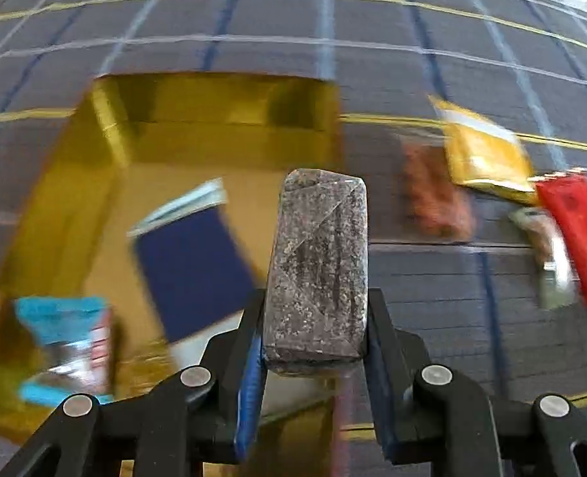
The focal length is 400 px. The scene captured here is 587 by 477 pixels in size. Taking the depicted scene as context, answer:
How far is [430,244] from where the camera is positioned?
23.7 centimetres

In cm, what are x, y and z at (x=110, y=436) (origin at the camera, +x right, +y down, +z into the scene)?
(-3.7, 4.1, 6.8)

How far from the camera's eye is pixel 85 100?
22.9 centimetres

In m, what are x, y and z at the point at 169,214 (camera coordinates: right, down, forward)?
(-0.064, -0.011, 0.197)

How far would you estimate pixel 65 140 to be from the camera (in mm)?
216

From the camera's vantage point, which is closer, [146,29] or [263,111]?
[263,111]

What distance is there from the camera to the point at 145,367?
0.612ft

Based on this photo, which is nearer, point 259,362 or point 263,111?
point 259,362

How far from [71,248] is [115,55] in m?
0.213

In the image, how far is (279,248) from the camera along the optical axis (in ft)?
0.359

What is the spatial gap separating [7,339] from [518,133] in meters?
0.392

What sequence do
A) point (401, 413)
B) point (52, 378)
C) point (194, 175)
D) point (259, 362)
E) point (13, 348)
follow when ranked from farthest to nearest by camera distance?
point (194, 175)
point (13, 348)
point (52, 378)
point (259, 362)
point (401, 413)

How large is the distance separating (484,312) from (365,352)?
0.491ft

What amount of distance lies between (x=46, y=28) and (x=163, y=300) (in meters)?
0.419

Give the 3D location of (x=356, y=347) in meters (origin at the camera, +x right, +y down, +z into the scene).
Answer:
(0.016, 0.028, 0.098)

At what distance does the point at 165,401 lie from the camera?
0.237 feet

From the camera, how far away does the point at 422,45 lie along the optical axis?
0.349 meters

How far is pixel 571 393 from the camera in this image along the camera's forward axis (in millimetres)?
185

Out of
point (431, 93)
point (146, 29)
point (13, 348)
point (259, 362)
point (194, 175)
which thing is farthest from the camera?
point (146, 29)

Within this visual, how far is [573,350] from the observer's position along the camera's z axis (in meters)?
0.199

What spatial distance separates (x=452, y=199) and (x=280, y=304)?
0.170 meters

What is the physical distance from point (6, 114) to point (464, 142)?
1.294ft

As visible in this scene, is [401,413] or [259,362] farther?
[259,362]
